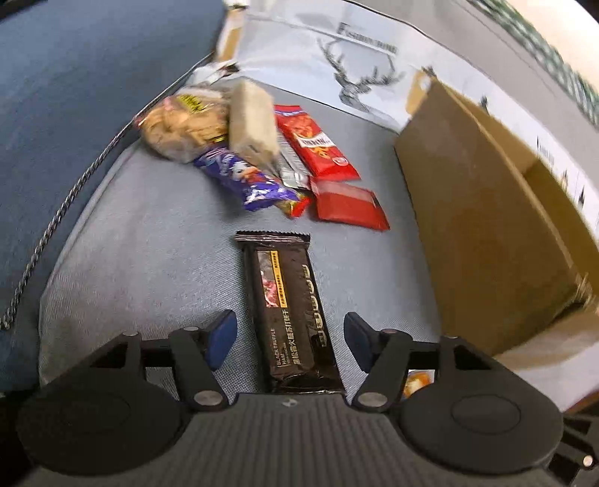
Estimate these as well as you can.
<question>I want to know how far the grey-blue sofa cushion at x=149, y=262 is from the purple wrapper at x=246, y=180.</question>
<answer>0.086 meters</answer>
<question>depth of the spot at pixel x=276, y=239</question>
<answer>0.178 meters</answer>
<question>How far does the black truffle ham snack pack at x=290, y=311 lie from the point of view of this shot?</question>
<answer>0.150 meters</answer>
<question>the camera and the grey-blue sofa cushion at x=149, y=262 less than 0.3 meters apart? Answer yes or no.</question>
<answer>Yes</answer>
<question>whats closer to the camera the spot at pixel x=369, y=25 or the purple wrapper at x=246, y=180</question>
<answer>The purple wrapper at x=246, y=180</answer>
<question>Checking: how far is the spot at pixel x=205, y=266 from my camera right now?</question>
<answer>0.181 meters</answer>
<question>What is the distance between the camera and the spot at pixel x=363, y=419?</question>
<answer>0.054 meters</answer>
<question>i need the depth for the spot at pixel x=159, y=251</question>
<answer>0.174 meters</answer>
